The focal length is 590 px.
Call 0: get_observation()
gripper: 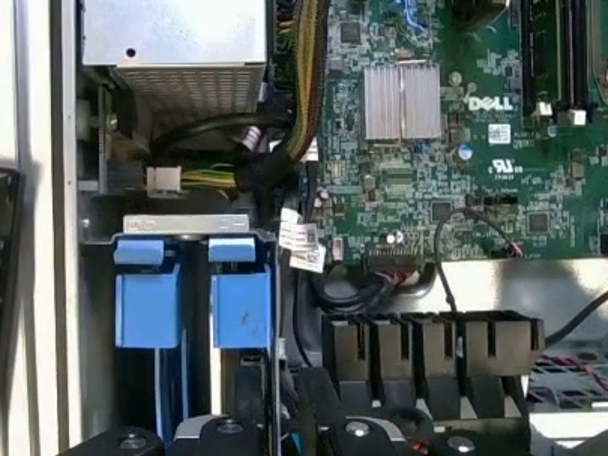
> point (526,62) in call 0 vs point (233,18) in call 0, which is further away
point (526,62) in call 0
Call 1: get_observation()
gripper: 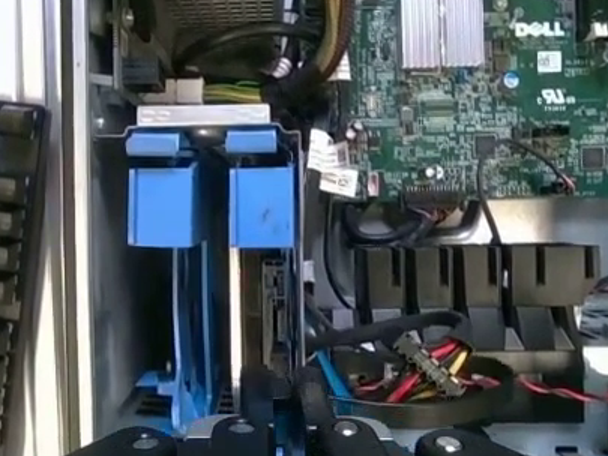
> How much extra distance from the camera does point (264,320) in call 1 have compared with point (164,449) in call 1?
about 4.1 inches
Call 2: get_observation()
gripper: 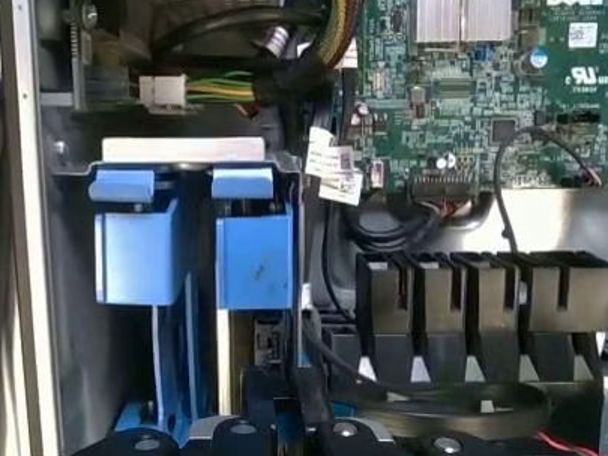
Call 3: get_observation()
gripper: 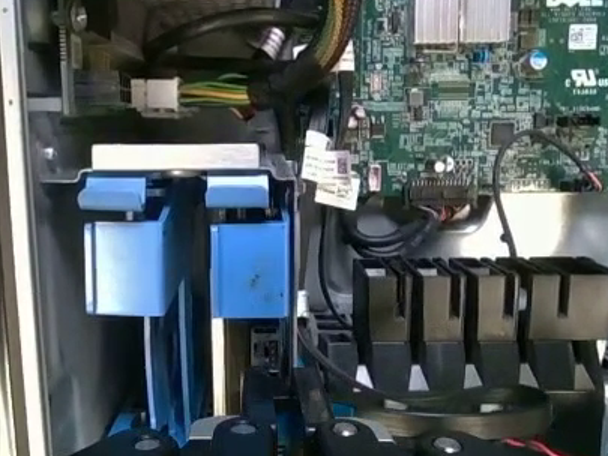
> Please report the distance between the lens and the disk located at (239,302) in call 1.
about 8.0 inches
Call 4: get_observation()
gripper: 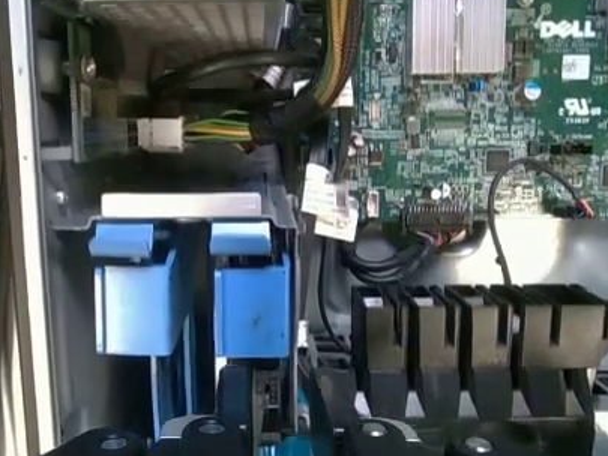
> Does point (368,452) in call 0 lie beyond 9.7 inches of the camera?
no
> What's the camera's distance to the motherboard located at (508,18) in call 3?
about 11.0 inches
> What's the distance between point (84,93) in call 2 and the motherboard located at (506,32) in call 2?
about 8.1 inches
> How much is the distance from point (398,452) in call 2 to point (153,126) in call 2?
about 5.9 inches
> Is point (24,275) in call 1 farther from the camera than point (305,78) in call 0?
yes
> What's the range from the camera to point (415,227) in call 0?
about 14.2 inches
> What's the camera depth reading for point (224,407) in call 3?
about 6.9 inches
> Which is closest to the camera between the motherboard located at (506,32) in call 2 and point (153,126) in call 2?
point (153,126) in call 2
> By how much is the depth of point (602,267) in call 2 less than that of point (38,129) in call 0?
4.4 inches
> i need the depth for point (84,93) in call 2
about 6.6 inches
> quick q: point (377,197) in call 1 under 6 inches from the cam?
no
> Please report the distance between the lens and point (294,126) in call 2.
about 9.6 inches
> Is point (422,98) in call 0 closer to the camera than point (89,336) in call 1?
no
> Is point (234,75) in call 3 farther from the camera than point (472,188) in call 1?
no
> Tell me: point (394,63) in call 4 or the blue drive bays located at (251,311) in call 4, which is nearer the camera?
the blue drive bays located at (251,311) in call 4
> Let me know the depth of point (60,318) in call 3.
about 6.4 inches
